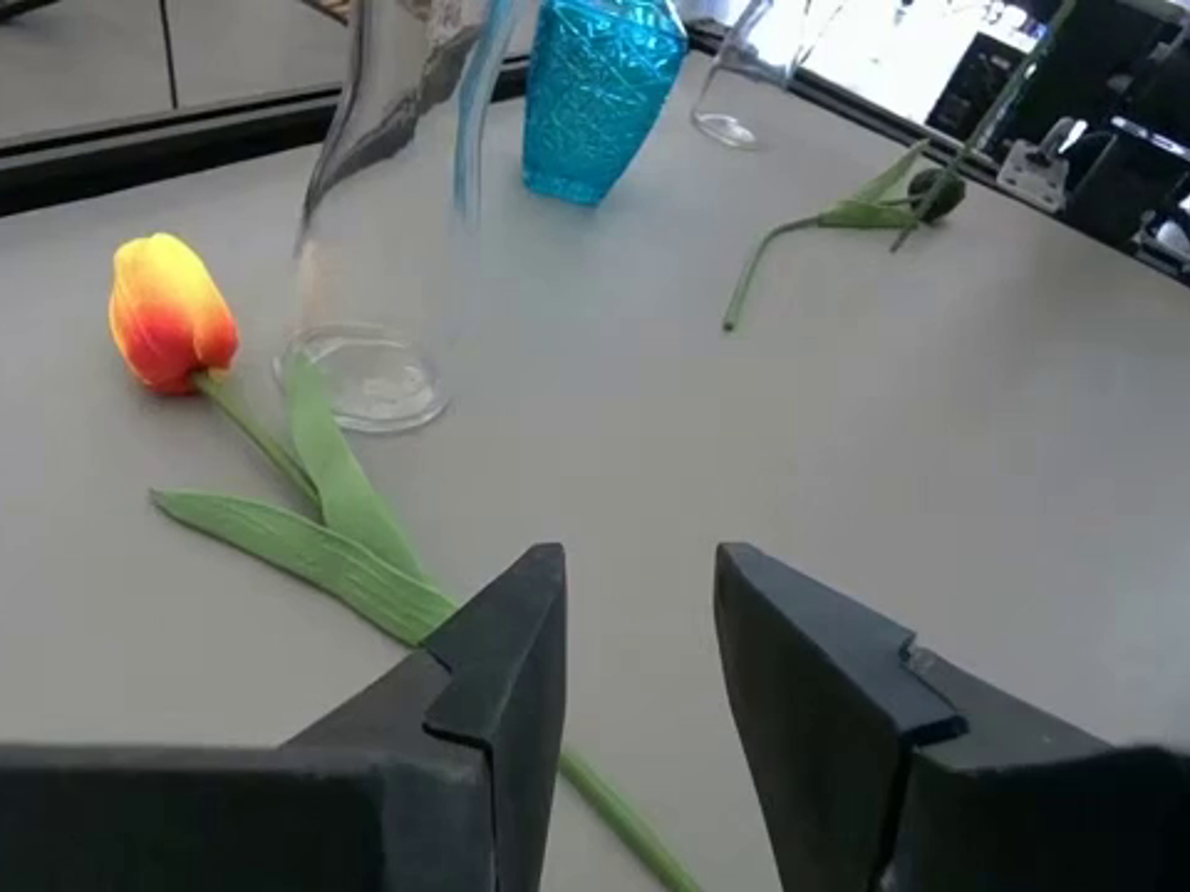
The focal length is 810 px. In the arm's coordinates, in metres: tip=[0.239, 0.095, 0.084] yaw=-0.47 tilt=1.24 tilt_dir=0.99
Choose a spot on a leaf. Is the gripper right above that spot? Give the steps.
Leaf: at (397, 603)
Where the gripper would land: (481, 876)
Gap right in the picture ≈ -0.028 m
Gap up in the picture ≈ 0.060 m
Picture right, in the arm's axes = (cos(yaw), sin(yaw)) = (cos(-0.47), sin(-0.47)) = (0.892, -0.453)
Picture up, in the arm's axes = (-sin(yaw), cos(yaw)) = (0.453, 0.892)
Move = gap right × picture right + gap up × picture up = -0.028 × (0.892, -0.453) + 0.060 × (0.453, 0.892) = (0.002, 0.066) m
Goal = tip + move = (0.239, 0.095) + (0.002, 0.066) = (0.241, 0.161) m
Length of the move = √(0.002² + 0.066²) = 0.066 m
Lined up (within 0.02 m)? 0.066 ≥ 0.02, so no
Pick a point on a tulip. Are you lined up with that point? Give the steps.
Tulip: at (172, 323)
Where the gripper would land: (481, 876)
Gap right in the picture ≈ -0.107 m
Gap up in the picture ≈ 0.124 m
Picture right, in the arm's axes = (cos(yaw), sin(yaw)) = (cos(-0.47), sin(-0.47)) = (0.892, -0.453)
Picture up, in the arm's axes = (-sin(yaw), cos(yaw)) = (0.453, 0.892)
Move = gap right × picture right + gap up × picture up = -0.107 × (0.892, -0.453) + 0.124 × (0.453, 0.892) = (-0.039, 0.159) m
Goal = tip + move = (0.239, 0.095) + (-0.039, 0.159) = (0.200, 0.254) m
Length of the move = √((-0.039)² + 0.159²) = 0.164 m
Lined up (within 0.02 m)? 0.164 ≥ 0.02, so no
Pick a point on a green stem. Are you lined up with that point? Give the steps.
Green stem: at (226, 400)
Where the gripper would land: (481, 876)
Gap right in the picture ≈ -0.089 m
Gap up in the picture ≈ 0.120 m
Picture right, in the arm's axes = (cos(yaw), sin(yaw)) = (cos(-0.47), sin(-0.47)) = (0.892, -0.453)
Picture up, in the arm's axes = (-sin(yaw), cos(yaw)) = (0.453, 0.892)
Move = gap right × picture right + gap up × picture up = -0.089 × (0.892, -0.453) + 0.120 × (0.453, 0.892) = (-0.025, 0.147) m
Goal = tip + move = (0.239, 0.095) + (-0.025, 0.147) = (0.214, 0.242) m
Length of the move = √((-0.025)² + 0.147²) = 0.149 m
Lined up (within 0.02 m)? 0.149 ≥ 0.02, so no
